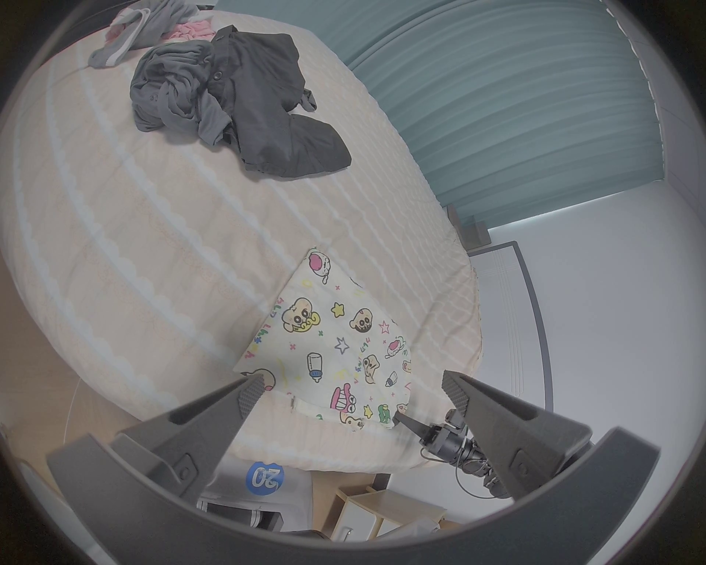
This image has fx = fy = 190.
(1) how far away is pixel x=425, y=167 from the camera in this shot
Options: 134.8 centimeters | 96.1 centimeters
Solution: 134.8 centimeters
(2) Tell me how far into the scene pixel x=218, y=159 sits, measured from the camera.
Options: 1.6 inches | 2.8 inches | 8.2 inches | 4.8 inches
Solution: 8.2 inches
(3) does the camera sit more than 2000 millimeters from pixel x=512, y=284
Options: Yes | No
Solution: No
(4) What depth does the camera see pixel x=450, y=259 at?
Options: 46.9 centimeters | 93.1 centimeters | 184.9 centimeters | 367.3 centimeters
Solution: 93.1 centimeters
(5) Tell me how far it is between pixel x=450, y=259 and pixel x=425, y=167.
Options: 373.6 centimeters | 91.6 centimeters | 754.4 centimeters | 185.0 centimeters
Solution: 91.6 centimeters
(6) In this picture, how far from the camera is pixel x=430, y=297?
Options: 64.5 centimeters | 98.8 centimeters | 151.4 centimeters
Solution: 64.5 centimeters
